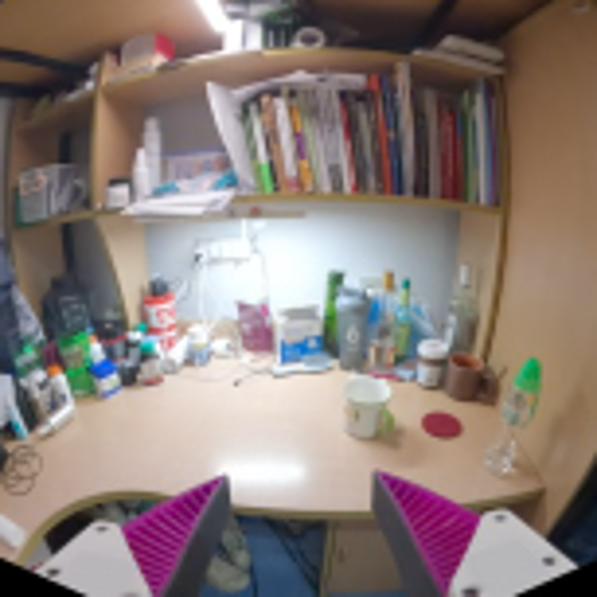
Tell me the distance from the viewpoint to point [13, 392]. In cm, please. 57.3 cm.
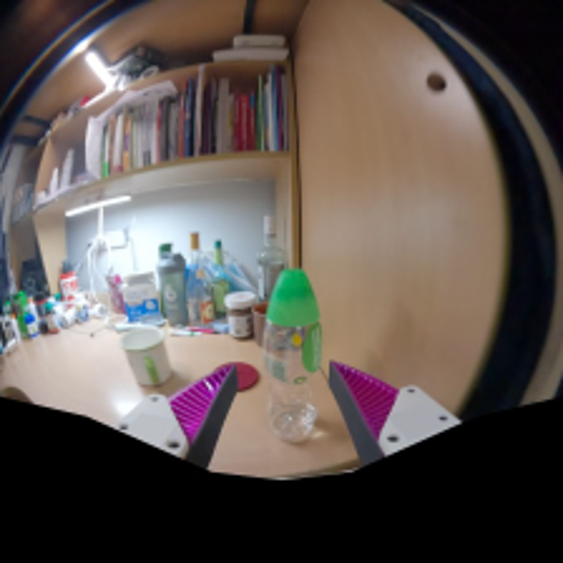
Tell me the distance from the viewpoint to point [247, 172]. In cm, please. 60.4 cm.
